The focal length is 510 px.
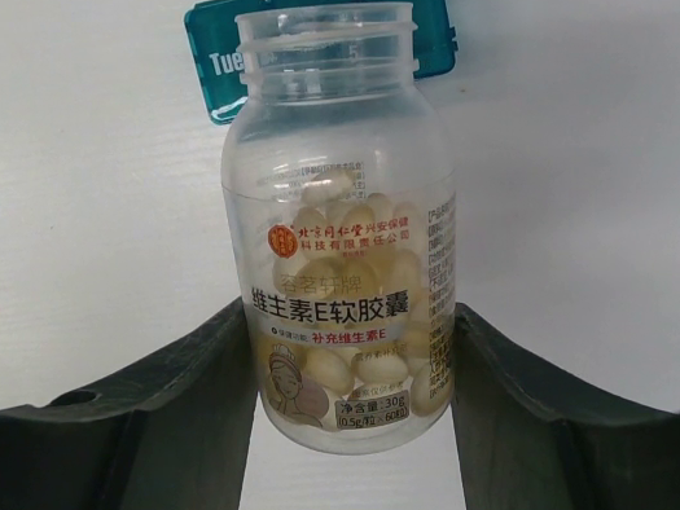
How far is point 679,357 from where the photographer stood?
20.8 centimetres

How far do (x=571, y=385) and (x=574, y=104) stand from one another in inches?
5.41

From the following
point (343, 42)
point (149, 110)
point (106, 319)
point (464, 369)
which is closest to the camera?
point (343, 42)

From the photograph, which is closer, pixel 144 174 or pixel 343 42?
pixel 343 42

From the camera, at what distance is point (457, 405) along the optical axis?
124mm

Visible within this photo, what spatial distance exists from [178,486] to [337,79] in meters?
0.075

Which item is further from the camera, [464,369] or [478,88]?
[478,88]

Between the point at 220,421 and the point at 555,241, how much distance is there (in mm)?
150

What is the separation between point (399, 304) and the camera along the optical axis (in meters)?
0.101

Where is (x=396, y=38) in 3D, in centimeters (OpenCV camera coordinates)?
(1.1, -4.1, 9.5)

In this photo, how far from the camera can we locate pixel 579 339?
209mm

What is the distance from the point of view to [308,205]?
0.093m

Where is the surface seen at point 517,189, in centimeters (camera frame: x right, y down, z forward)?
(7.0, -2.6, 19.5)

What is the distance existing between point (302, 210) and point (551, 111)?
135 mm

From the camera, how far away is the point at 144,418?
7.2cm

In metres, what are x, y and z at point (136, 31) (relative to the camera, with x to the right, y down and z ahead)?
(-0.076, -0.084, 0.192)

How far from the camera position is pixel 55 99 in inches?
7.94

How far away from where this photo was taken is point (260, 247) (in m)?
0.100

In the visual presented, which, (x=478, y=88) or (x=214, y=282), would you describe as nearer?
(x=478, y=88)

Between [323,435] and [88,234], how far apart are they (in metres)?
0.154

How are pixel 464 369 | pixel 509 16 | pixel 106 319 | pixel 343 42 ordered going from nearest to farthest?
pixel 343 42
pixel 464 369
pixel 509 16
pixel 106 319

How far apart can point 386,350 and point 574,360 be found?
5.67 inches

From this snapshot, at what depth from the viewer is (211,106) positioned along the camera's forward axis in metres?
0.175
